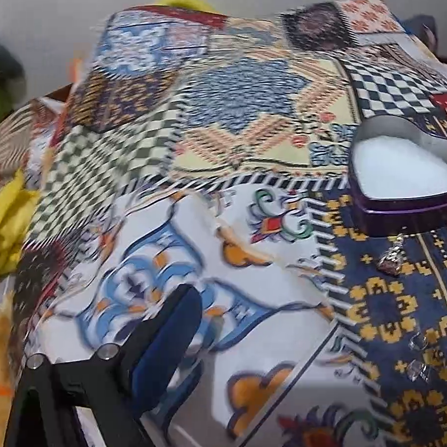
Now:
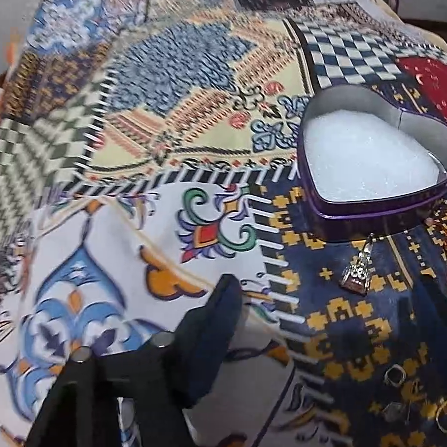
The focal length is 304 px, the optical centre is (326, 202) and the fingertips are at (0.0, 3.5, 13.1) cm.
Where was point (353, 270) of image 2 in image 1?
[389, 255]
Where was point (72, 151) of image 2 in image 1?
[154, 153]
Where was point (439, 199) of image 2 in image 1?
out of view
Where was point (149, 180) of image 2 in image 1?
[225, 180]
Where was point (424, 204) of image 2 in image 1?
out of view
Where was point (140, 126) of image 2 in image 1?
[216, 140]
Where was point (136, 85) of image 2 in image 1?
[210, 107]
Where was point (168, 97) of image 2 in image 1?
[240, 119]
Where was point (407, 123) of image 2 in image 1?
[436, 147]
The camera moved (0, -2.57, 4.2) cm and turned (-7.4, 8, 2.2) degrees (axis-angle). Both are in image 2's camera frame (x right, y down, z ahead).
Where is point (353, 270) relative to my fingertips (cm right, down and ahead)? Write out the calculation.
In image 1: (389, 255)
Lens distortion: small
With the camera's turn undone = (389, 255) rotated by (7.4, -8, -2.2) degrees = (346, 213)
Disparity in y = 213 - 270 = -57 px
Pixels from centre = 213 - 202 = 11 px
Depth = (focal length * move down - pixels from centre * move ahead) / disparity = (304 * (-2.57) - 11 * 4.2) / (-57) = (-781.28 - 46.2) / (-57) = -827.48 / (-57) = 14.5 cm
Right of the camera = (x - centre x) * depth / focal length = (353 - 326) * 14.5 / 304 = 1.3 cm
Down from the camera = (y - centre y) * depth / focal length = (270 - 202) * 14.5 / 304 = 3.2 cm
From the fingertips = (right, down, depth) - fingertips = (1.3, 3.2, 14.5) - (0.0, 3.5, 13.1) = (1.3, -0.3, 1.4) cm
If I closed now, would that point be between the fingertips? maybe
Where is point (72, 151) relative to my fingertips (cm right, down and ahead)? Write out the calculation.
In image 1: (154, 153)
Lens distortion: too large to triangulate
Depth ≈ 14.7 cm
Right of the camera ≈ -17.0 cm
Down from the camera ≈ -3.4 cm
From the fingertips = (right, down, depth) - fingertips = (-17.0, -3.4, 14.7) - (0.0, 3.5, 13.1) = (-17.0, -6.9, 1.6) cm
If I closed now, would that point be between the fingertips? no
